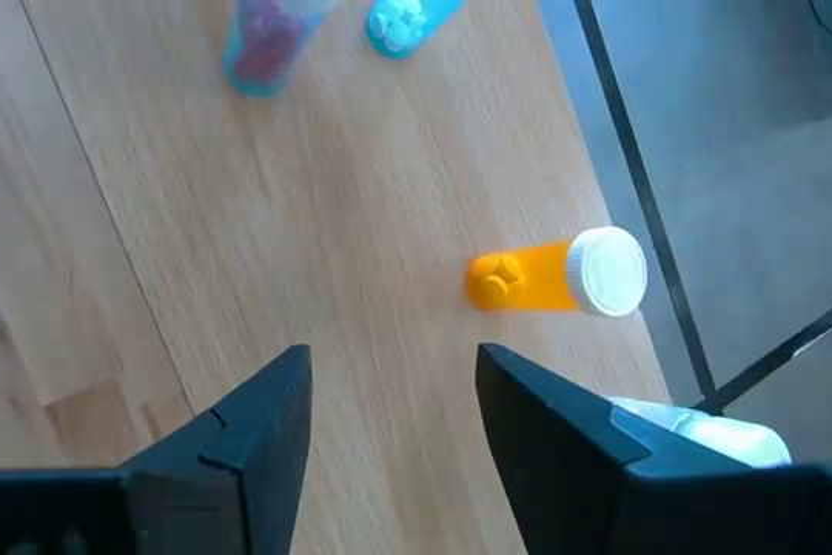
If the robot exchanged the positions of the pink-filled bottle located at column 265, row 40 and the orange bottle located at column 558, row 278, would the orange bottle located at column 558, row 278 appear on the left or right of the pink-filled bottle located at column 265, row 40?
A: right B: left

B

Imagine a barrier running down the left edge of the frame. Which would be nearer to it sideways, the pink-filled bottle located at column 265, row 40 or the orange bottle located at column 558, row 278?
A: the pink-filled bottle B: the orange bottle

A

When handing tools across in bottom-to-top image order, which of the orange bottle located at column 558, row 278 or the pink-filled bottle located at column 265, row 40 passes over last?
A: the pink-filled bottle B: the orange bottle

A

